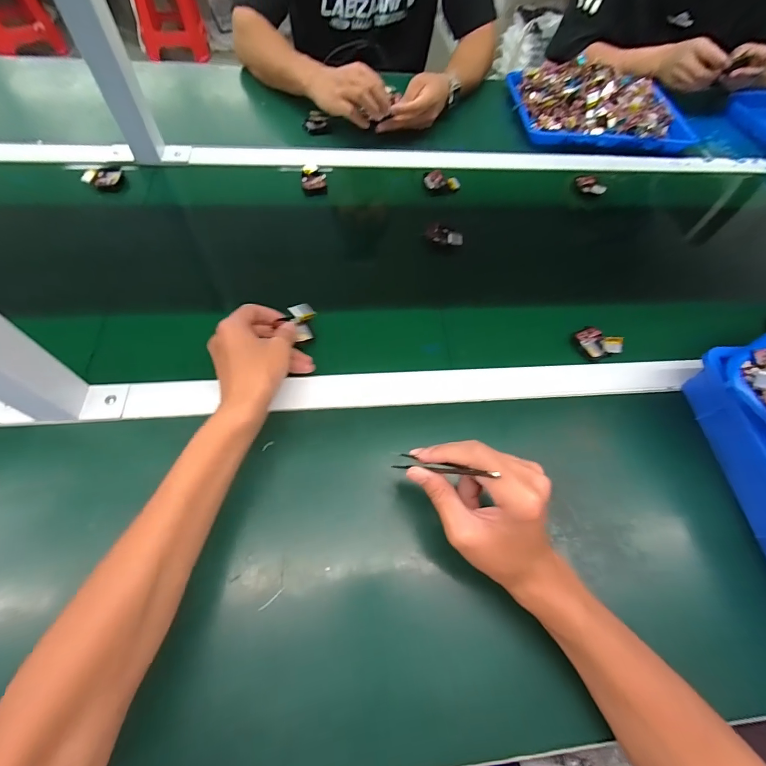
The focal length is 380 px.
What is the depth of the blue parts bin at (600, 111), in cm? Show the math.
Edge pixels: (512, 106), (681, 115)
Actual span ~ 33.0 cm
Apparent span = sqrt((681 - 512)**2 + (115 - 106)**2) = 169 px
Depth = focal length * actual span / apparent span = 380 * 33.0 / 169 = 74.2 cm
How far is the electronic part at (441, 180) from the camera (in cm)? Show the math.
Edge pixels: (423, 180), (459, 182)
Actual span ~ 5.9 cm
Apparent span = sqrt((459 - 423)**2 + (182 - 180)**2) = 36 px
Depth = focal length * actual span / apparent span = 380 * 5.9 / 36 = 62.3 cm
